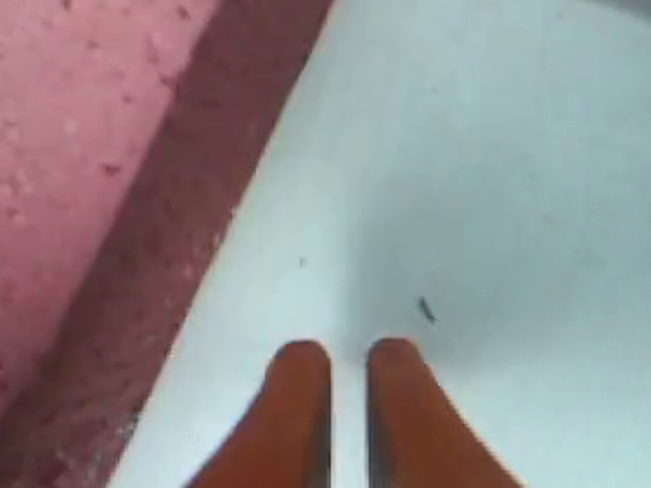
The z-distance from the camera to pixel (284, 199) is 14.2 cm.
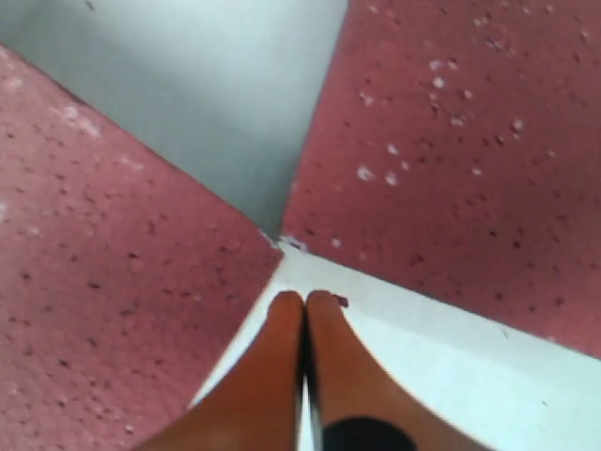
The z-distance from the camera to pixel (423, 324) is 17.0 cm.
